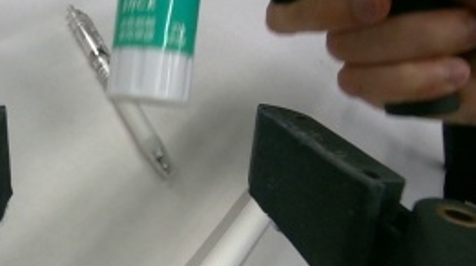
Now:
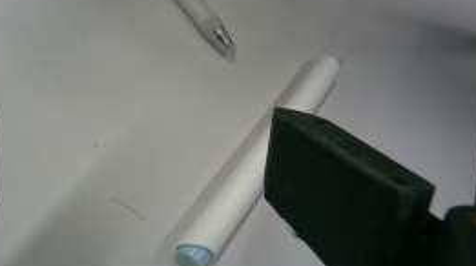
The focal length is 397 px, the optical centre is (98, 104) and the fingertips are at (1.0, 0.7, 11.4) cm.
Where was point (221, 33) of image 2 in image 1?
[161, 155]
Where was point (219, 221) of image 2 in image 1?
out of view
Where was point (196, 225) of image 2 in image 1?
out of view
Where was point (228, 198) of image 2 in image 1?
out of view
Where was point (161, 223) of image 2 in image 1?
out of view
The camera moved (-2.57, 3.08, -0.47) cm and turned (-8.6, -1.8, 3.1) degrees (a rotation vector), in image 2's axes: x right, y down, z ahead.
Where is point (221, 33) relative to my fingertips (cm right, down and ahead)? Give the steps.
Same point in image 1: (161, 155)
Lens distortion: small
With the camera's turn undone = (161, 155) rotated by (8.6, 1.8, -3.1) degrees = (174, 91)
Shift in y = 91 − 33 = 58 px
Pixels from centre = 91 − 104 = -13 px
Depth = (focal length × move down − pixels from centre × move ahead) ÷ shift = (397 × 3.08 − (-13) × (-0.47)) ÷ 58 = (1222.76 − 6.11) ÷ 58 = 1216.65 ÷ 58 = 21.0 cm
Right of the camera = (x − centre x) × depth ÷ focal length = (221 − 98) × 21.0 ÷ 397 = 6.5 cm
Down from the camera = (y − centre y) × depth ÷ focal length = (33 − 104) × 21.0 ÷ 397 = -3.8 cm
Offset = (right, down, depth) − fingertips = (6.5, -3.8, 21.0) − (1.0, 0.7, 11.4) = (5.5, -4.5, 9.6) cm
Between the fingers? no
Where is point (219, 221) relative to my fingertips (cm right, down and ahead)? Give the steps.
Same point in image 1: out of view, so can't triangulate
Depth by eye ≈ 14.5 cm
Right of the camera = (x − centre x) × depth ÷ focal length = (219 − 98) × 14.5 ÷ 397 = 4.4 cm
Down from the camera = (y − centre y) × depth ÷ focal length = (221 − 104) × 14.5 ÷ 397 = 4.3 cm
Offset = (right, down, depth) − fingertips = (4.4, 4.3, 14.5) − (1.0, 0.7, 11.4) = (3.4, 3.6, 3.1) cm
Between the fingers? no
